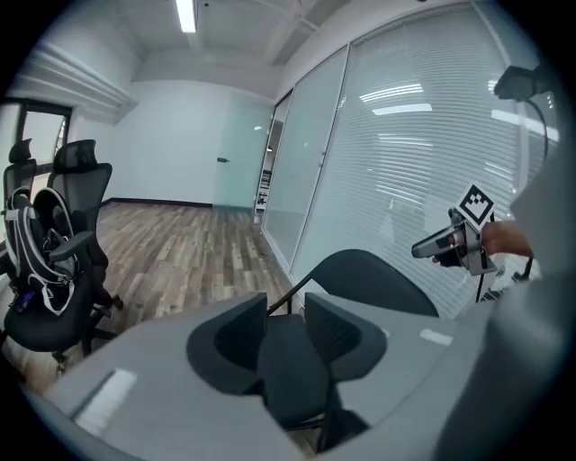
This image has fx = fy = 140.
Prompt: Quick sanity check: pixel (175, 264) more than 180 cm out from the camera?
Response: No.

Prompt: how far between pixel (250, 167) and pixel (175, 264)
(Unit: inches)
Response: 77.6 in.

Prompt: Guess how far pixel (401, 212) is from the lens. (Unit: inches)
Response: 18.8 in.

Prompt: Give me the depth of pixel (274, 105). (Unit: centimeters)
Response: 192.2 cm.

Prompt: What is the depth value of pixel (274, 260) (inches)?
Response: 58.0 in.

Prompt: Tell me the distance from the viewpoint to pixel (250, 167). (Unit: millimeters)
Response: 2292 mm.

